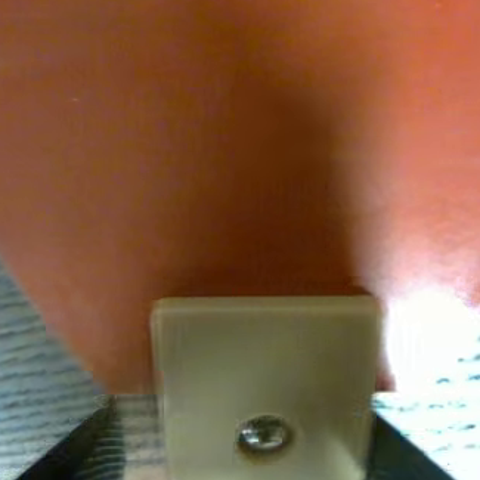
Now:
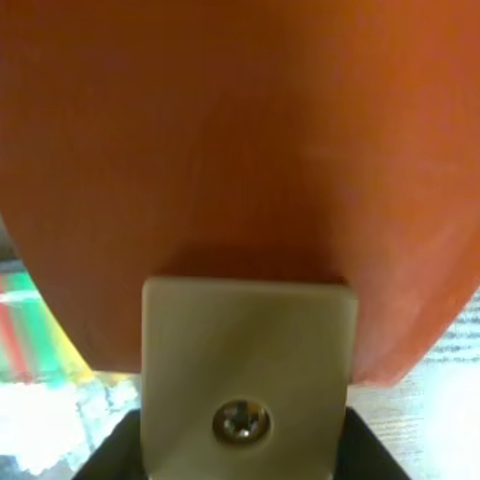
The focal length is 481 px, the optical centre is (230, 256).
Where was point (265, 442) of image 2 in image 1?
moved
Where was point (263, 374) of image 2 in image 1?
moved
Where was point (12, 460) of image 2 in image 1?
out of view
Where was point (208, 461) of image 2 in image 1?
moved
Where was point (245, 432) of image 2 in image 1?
moved
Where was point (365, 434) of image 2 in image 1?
on the gripper
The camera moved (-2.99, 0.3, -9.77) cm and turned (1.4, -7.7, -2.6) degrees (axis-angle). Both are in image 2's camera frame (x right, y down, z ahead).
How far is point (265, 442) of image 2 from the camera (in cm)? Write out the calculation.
In image 1: it moved, so can't triangulate
Depth by eye ≈ 7.5 cm
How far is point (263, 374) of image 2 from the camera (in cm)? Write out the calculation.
In image 1: it moved, so can't triangulate
Depth by eye ≈ 7.2 cm
